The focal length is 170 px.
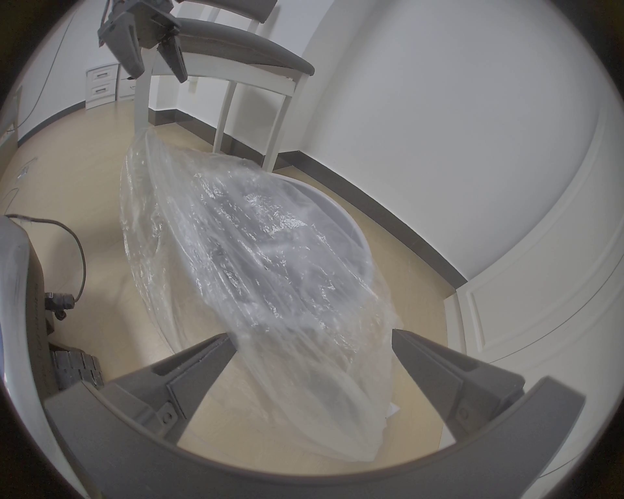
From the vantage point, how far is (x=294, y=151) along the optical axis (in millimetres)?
800

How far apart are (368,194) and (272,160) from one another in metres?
0.530

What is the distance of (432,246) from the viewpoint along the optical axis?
2.579 ft

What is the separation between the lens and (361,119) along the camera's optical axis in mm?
619

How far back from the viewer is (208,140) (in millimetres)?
687

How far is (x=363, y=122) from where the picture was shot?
623 millimetres

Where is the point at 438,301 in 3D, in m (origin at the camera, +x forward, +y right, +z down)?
(0.667, 0.606, 0.244)

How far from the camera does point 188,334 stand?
0.242 meters

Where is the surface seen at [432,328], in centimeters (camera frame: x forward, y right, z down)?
(53.1, 46.7, 30.3)

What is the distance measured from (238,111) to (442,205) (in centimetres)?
100.2

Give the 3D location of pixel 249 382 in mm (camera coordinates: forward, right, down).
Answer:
(241, -112, 235)

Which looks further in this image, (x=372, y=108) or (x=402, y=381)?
(x=372, y=108)

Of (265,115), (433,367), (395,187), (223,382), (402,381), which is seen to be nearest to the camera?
(433,367)

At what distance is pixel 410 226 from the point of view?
79.0cm

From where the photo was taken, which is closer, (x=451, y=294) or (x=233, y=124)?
(x=233, y=124)

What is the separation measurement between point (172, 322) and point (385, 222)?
925 mm

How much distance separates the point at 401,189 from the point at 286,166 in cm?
60.0

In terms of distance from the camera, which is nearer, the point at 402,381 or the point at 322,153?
the point at 402,381

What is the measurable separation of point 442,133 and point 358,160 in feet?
1.330

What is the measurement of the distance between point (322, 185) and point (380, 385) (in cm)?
88.0

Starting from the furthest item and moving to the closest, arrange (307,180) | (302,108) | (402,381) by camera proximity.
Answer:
(307,180) > (302,108) > (402,381)

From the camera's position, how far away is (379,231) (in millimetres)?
813

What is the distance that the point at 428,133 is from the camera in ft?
1.738
